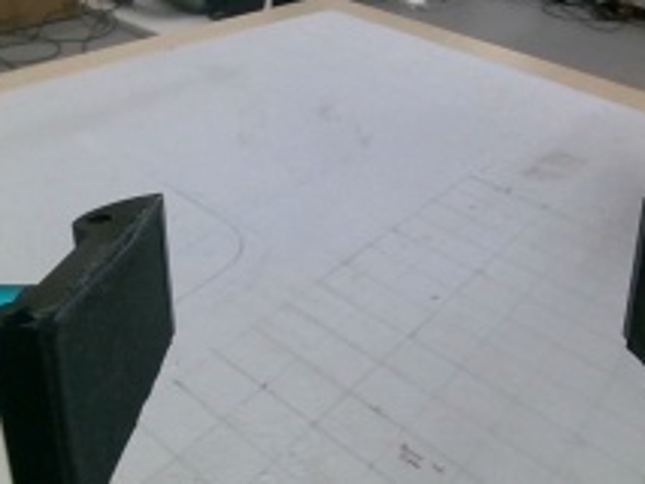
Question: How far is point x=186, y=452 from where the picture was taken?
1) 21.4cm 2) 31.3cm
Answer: 1

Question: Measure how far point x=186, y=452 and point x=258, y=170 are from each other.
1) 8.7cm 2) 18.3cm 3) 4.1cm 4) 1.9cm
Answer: 2

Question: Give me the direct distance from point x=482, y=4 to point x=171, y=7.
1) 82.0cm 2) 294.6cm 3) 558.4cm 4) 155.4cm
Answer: 4

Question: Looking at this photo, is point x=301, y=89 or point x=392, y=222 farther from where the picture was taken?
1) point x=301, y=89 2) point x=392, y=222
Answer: 1

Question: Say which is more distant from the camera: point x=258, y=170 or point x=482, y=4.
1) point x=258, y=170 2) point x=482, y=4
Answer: 2

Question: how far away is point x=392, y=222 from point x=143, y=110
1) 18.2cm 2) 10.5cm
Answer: 1

